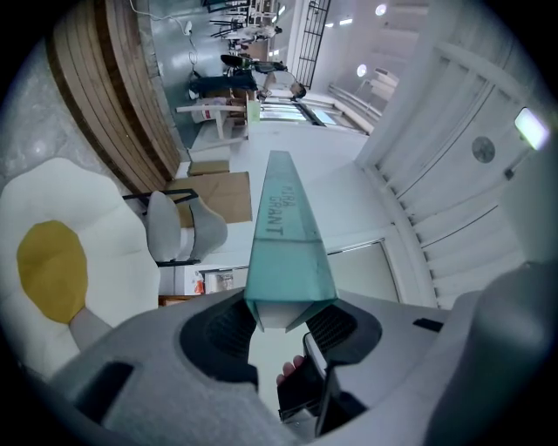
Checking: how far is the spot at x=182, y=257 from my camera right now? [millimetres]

931 mm

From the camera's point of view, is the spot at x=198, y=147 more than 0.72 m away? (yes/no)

yes

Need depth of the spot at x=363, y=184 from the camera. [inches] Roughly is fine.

62 in

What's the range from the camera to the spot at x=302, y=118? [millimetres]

3117 mm

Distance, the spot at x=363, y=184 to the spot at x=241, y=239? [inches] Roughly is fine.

66 in

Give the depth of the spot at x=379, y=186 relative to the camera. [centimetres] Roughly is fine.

148 cm

